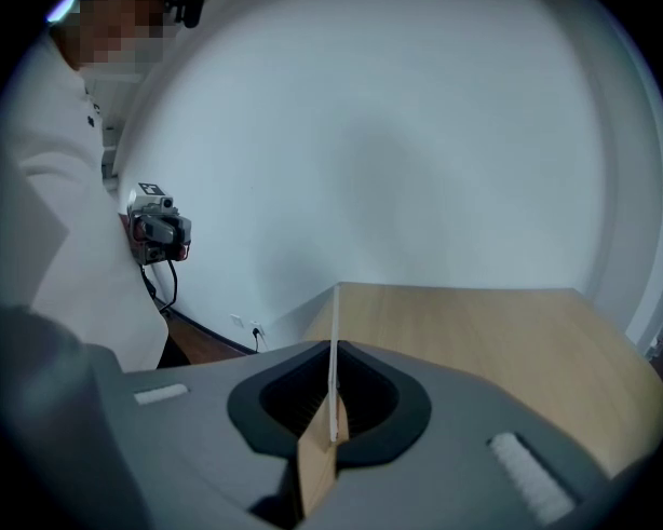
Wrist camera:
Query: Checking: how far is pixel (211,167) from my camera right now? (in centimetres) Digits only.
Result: 57.7
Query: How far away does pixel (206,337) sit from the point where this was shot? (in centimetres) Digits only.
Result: 135.6
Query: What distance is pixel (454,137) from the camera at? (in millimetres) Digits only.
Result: 297
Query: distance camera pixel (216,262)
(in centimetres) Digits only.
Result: 80.5
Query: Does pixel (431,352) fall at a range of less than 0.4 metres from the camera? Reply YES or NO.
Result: YES
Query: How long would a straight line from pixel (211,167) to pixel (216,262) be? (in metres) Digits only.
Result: 0.494
